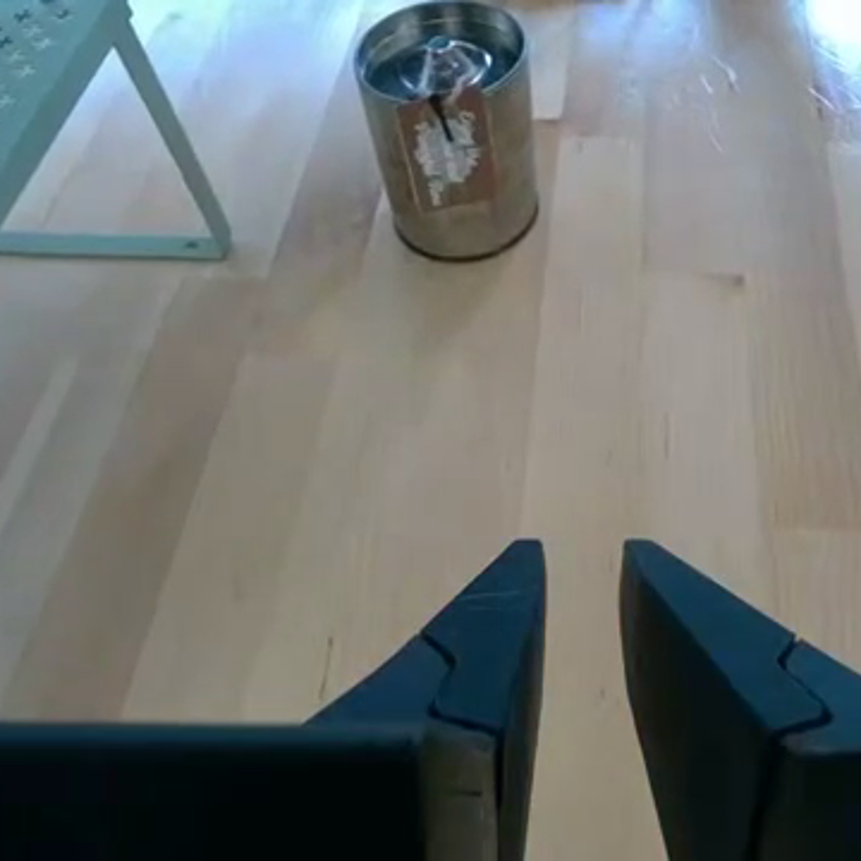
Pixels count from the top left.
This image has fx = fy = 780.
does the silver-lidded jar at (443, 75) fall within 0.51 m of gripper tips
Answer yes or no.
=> Yes.
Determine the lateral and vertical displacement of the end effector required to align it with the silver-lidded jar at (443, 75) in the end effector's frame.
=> 0.037 m left and 0.087 m up.
